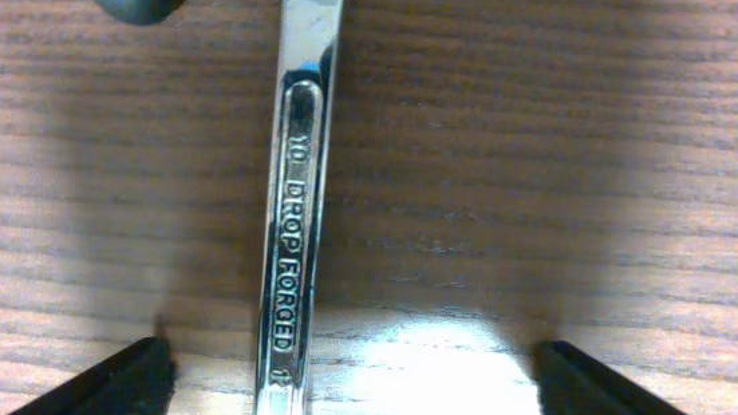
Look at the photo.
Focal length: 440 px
Q1. Roughly how far is the spot at 652,18 from the spot at 148,233 in the actual scene?
A1. around 10.3 cm

Q2. Please tell me the depth of the spot at 336,372 as seen from the camera.
A2. around 9.7 cm

Q3. distance camera the spot at 137,145
A3. around 8.2 cm

Q4. i need the depth for the spot at 652,18
A4. around 7.7 cm

Q5. Can you measure the spot at 137,145 to the spot at 336,372?
A5. around 6.4 cm

Q6. The spot at 185,221 and the spot at 292,398: distance?
A6. around 4.4 cm

